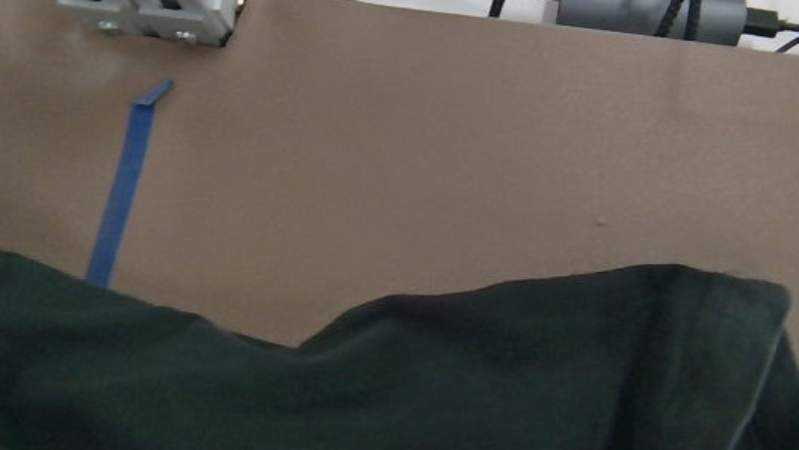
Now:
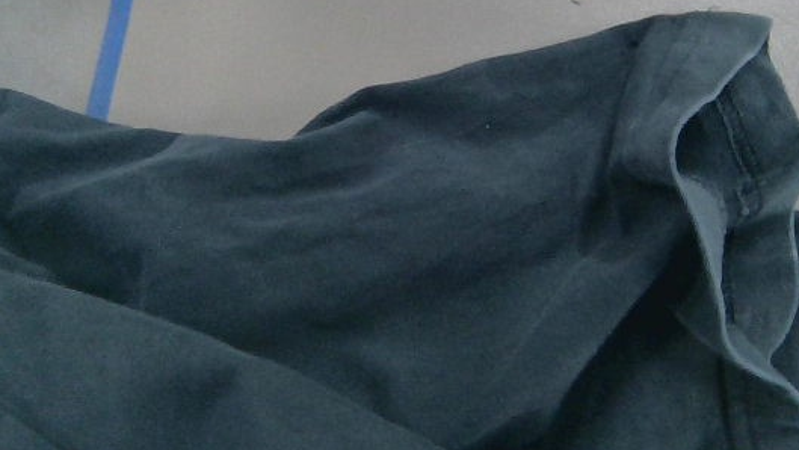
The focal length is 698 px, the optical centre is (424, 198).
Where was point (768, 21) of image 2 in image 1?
[788, 296]
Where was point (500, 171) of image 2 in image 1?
[521, 404]
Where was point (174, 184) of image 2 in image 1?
[194, 398]
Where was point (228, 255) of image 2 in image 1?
out of view
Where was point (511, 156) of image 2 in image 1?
[531, 388]
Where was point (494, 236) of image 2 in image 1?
out of view
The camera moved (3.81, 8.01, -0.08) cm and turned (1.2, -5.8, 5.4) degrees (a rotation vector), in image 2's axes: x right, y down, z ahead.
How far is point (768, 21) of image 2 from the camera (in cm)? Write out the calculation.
In image 1: (788, 296)
Lens distortion: small
Without the rotation = (788, 296) rotated by (-1.2, 5.8, -5.4) degrees = (893, 277)
Parallax in y = 277 - 21 = 256 px
Pixels from centre = 277 - 198 = 79 px
Depth = (focal length · move down - pixels from centre · move ahead) / parallax = (698 · 8.01 - 79 · (-0.08)) / 256 = (5590.98 - (-6.32)) / 256 = 5597.3 / 256 = 21.9 cm
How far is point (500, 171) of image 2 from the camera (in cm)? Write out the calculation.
In image 1: (521, 404)
Lens distortion: small
Without the rotation = (521, 404) rotated by (-1.2, 5.8, -5.4) degrees = (615, 411)
Parallax in y = 411 - 171 = 240 px
Pixels from centre = 411 - 198 = 213 px
Depth = (focal length · move down - pixels from centre · move ahead) / parallax = (698 · 8.01 - 213 · (-0.08)) / 240 = (5590.98 - (-17.04)) / 240 = 5608.02 / 240 = 23.4 cm
